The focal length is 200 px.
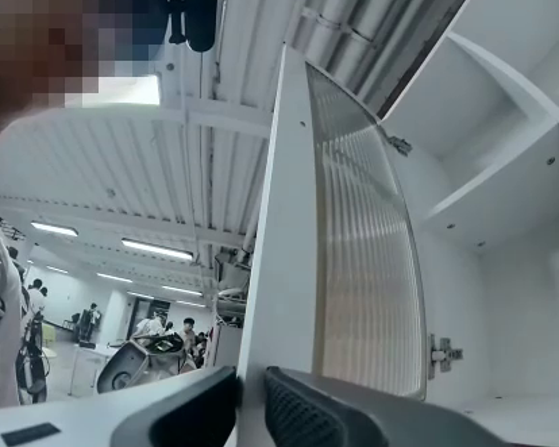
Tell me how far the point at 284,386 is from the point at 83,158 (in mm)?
2928

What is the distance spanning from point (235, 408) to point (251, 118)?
1.616 metres

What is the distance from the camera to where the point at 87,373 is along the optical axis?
1.432m

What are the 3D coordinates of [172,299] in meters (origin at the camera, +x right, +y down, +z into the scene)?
(-2.272, 1.544, 3.729)

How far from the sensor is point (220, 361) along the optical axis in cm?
168.5

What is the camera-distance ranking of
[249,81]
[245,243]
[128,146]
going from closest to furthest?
1. [249,81]
2. [128,146]
3. [245,243]

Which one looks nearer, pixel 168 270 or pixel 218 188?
pixel 218 188

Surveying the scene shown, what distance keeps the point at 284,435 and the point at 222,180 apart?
224.9 cm

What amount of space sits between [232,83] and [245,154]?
0.648m

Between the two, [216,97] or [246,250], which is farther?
[246,250]

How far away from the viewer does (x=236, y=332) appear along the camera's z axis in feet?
6.212

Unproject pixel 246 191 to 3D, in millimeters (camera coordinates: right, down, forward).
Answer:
(-359, -365, 2278)

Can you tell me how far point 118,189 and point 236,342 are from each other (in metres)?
2.439

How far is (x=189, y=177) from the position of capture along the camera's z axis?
2.110 metres

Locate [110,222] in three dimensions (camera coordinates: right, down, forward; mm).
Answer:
(-2567, -143, 2544)

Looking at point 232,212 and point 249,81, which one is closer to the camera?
point 249,81

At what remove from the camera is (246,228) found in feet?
9.650

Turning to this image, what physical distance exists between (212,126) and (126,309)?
4147 millimetres

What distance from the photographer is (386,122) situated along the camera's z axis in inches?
19.16

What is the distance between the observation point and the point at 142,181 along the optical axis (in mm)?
2139

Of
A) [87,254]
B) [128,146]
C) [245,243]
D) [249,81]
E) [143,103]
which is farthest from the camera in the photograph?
[87,254]

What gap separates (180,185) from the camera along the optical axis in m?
2.208

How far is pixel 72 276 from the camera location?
118.49 inches
